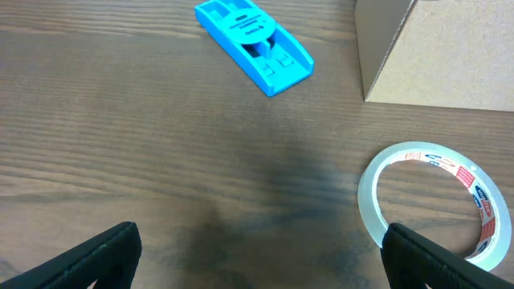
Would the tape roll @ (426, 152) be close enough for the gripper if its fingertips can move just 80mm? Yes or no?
no
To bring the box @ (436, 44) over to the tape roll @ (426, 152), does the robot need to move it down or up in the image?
down
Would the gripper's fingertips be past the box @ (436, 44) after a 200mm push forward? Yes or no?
yes
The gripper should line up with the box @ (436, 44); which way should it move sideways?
right
